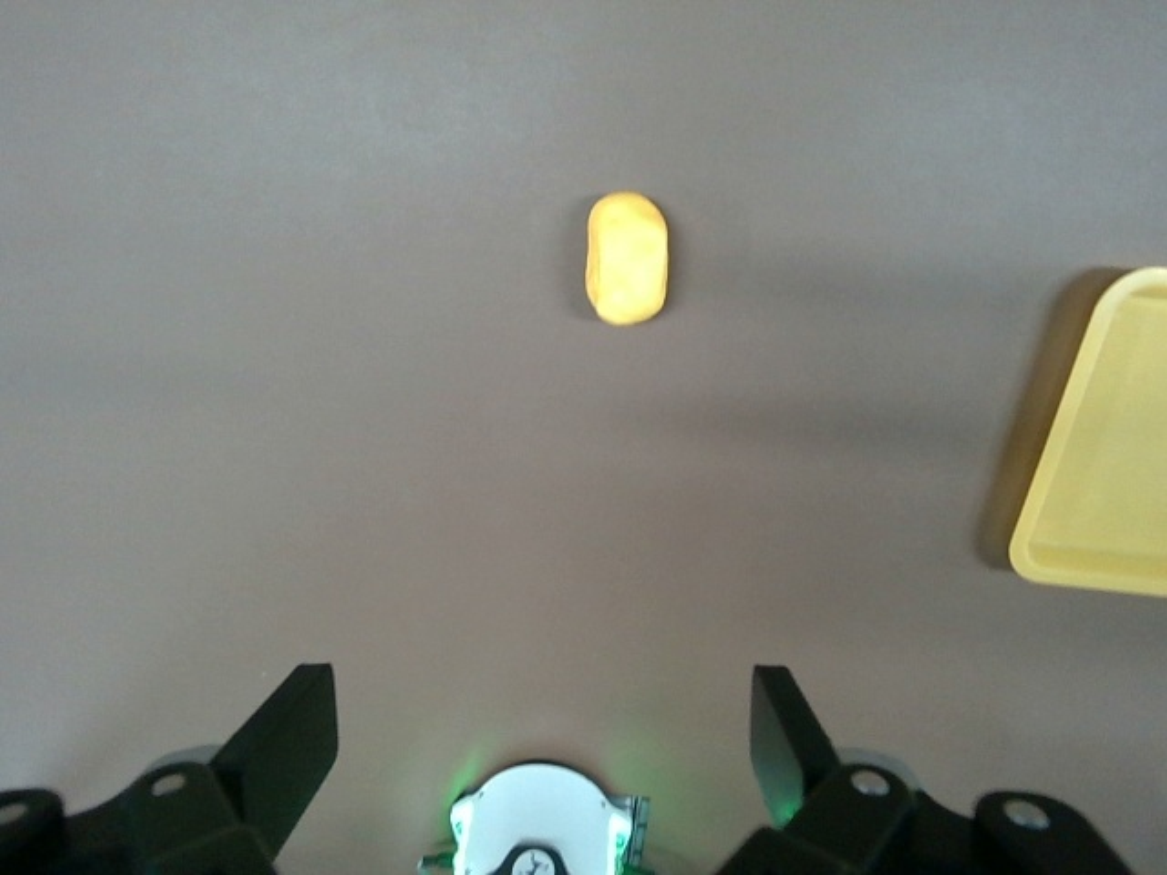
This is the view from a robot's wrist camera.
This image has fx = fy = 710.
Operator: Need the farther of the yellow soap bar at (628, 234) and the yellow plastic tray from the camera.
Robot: The yellow plastic tray
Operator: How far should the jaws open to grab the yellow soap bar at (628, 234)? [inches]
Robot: 2.2 inches
